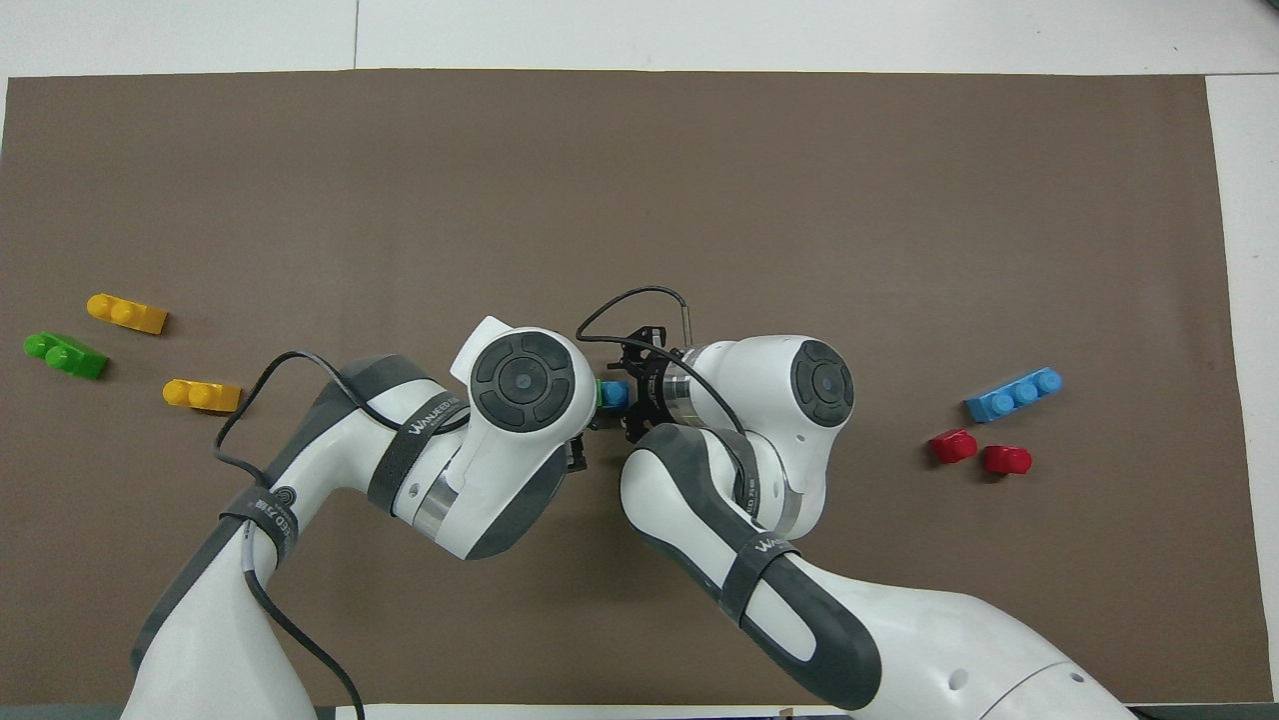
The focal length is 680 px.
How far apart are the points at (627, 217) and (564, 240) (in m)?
0.086
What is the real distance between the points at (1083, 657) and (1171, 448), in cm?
27.8
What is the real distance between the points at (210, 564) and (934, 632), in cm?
41.9
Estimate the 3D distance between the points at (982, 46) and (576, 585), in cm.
87.4
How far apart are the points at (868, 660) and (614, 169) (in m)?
0.670
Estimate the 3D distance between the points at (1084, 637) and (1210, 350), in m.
0.388
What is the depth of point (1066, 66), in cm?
90.2
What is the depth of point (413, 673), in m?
0.815
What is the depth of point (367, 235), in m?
0.875
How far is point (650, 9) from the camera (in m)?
0.916
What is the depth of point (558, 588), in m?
0.826
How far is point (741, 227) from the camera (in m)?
0.878
